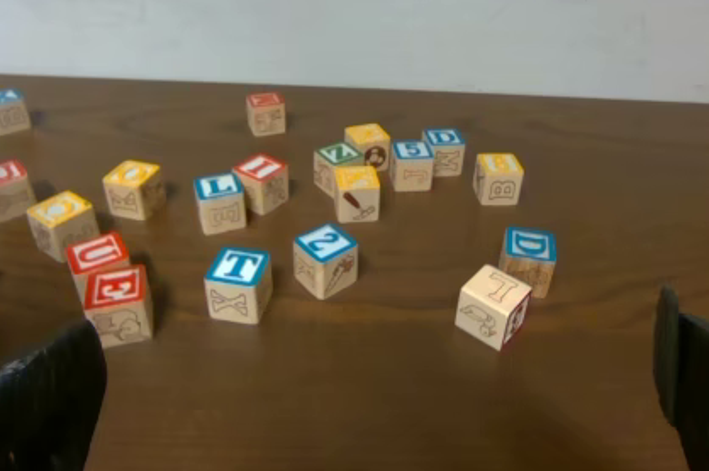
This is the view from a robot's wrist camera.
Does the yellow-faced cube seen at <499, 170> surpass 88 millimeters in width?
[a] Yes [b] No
b
